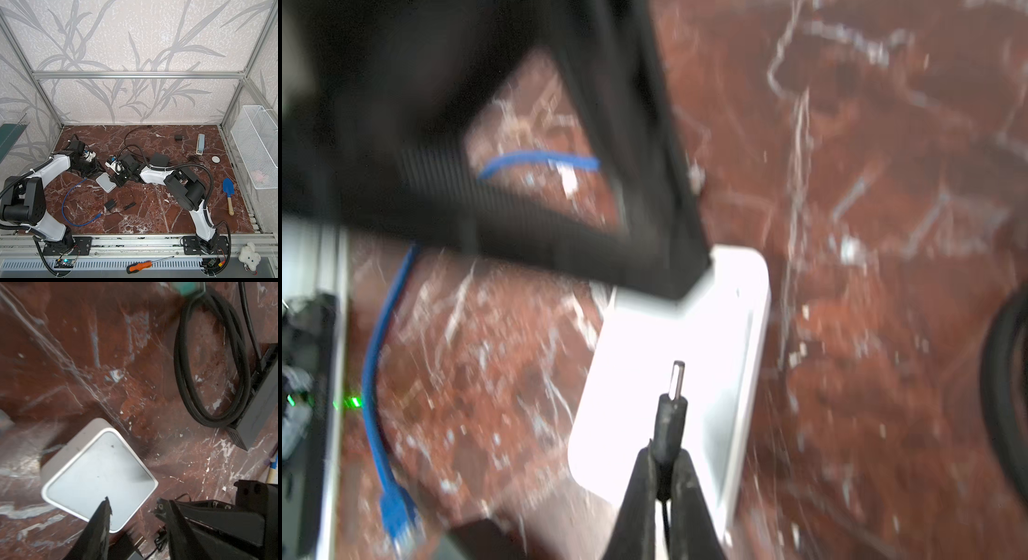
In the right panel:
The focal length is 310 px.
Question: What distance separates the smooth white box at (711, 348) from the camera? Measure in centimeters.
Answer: 13 cm.

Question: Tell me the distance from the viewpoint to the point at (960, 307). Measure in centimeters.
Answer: 12 cm.

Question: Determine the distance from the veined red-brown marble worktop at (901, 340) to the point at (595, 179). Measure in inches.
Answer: 7 in.

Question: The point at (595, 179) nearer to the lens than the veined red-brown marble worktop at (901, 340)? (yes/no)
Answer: No.

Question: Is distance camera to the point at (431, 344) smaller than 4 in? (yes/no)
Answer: No.

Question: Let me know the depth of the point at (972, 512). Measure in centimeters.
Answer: 10 cm.

